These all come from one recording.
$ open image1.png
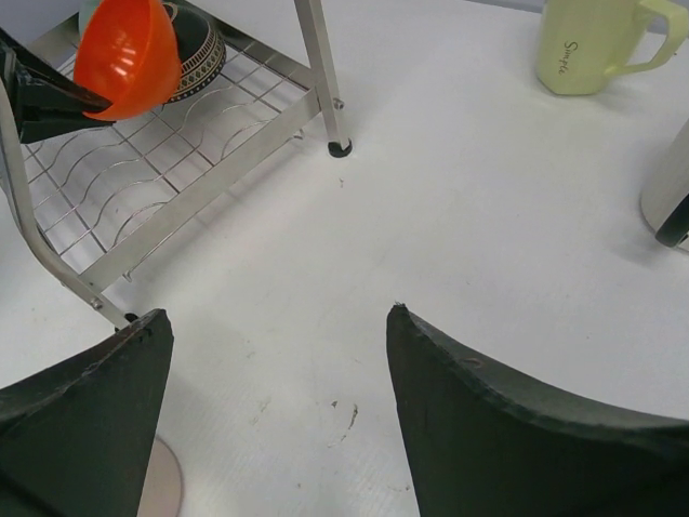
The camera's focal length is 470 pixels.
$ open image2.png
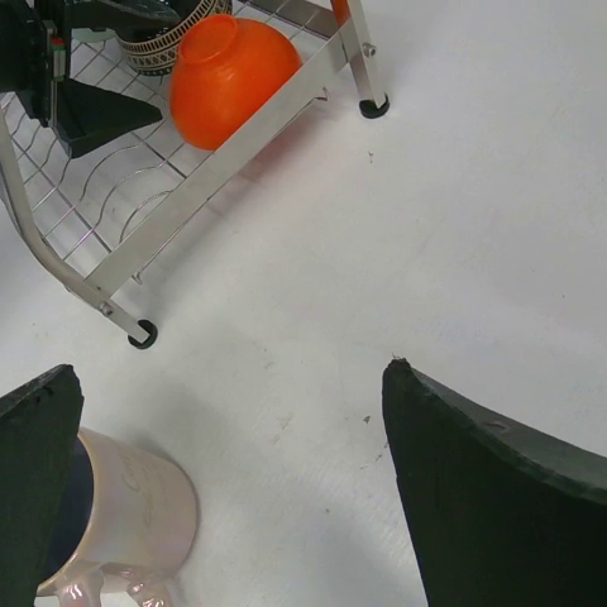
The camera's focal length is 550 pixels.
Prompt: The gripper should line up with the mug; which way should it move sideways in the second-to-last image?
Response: right

